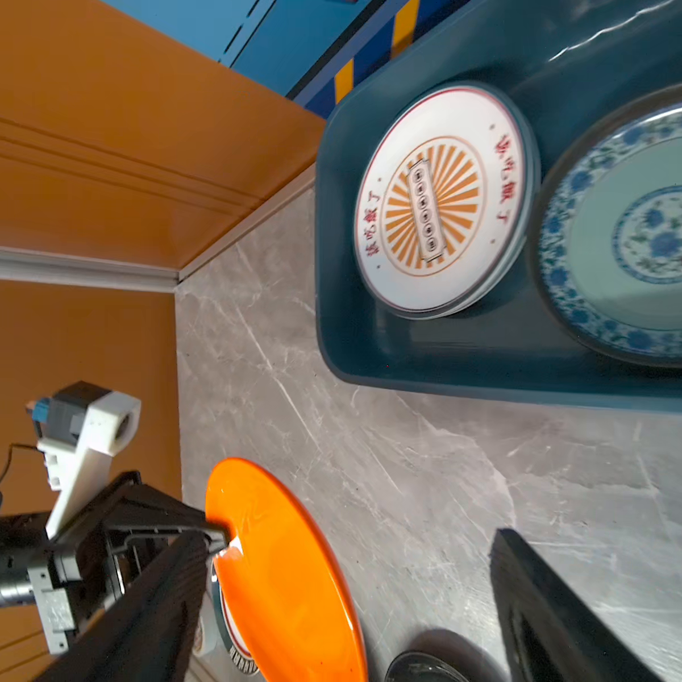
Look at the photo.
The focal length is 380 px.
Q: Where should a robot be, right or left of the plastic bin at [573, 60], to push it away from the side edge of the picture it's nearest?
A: right
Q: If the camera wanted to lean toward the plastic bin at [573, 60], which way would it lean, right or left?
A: right
